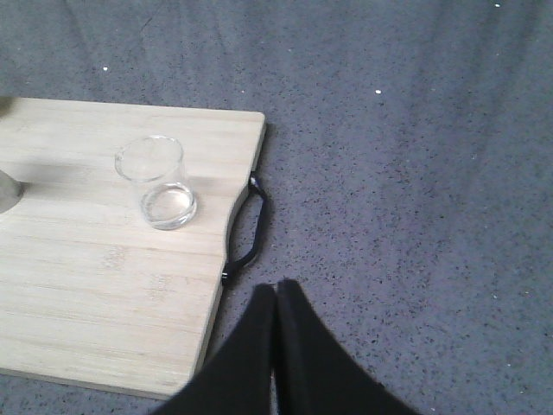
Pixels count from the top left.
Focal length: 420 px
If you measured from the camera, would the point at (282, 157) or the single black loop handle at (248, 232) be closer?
The single black loop handle at (248, 232).
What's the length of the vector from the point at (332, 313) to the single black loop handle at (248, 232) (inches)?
3.9 inches.
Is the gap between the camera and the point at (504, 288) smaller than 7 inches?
Nope.
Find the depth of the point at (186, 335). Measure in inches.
11.0 inches.
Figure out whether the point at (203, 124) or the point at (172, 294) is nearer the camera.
The point at (172, 294).
